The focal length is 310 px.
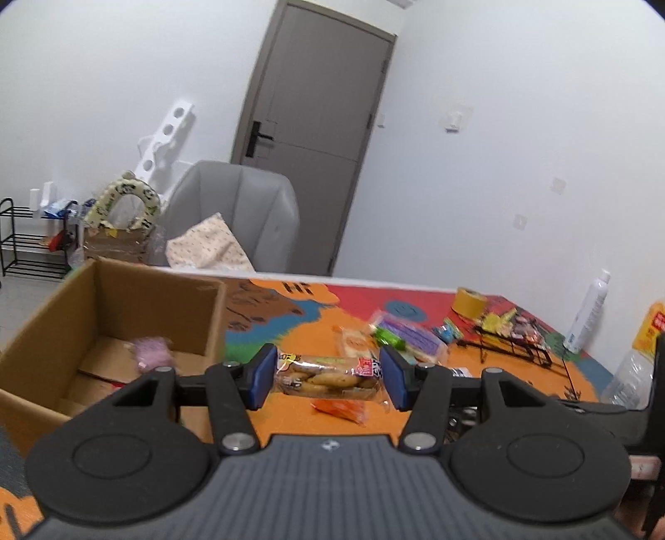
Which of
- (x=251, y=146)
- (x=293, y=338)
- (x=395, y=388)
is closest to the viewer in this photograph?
(x=395, y=388)

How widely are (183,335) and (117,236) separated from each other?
1.460m

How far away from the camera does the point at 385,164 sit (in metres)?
1.797

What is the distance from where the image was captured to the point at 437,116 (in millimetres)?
1365

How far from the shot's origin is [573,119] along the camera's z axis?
695mm

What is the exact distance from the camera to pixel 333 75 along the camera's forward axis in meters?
1.728

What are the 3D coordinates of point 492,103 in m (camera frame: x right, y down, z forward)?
(0.690, -0.739, 1.031)

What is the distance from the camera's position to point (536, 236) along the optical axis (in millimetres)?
876

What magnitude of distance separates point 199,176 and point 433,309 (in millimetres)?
875

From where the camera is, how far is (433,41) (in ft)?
4.418

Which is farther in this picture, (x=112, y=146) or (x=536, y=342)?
(x=112, y=146)

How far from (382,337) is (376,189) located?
1.587 metres

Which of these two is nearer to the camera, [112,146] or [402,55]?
[112,146]

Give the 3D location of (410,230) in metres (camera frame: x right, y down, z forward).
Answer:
(0.411, -0.241, 1.544)

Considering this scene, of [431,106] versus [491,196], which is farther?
[431,106]

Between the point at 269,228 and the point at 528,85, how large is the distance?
116.5 centimetres

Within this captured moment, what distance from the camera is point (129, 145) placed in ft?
4.777

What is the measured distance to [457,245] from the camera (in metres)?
1.236

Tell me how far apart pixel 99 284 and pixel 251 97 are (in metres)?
1.771

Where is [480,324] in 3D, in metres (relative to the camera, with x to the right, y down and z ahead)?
(0.339, 0.105, 0.637)

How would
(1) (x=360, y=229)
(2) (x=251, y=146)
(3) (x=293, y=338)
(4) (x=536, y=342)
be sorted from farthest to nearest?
(1) (x=360, y=229), (2) (x=251, y=146), (4) (x=536, y=342), (3) (x=293, y=338)

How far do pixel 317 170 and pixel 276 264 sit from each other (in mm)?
1149

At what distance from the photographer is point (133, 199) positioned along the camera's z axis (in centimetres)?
136.3
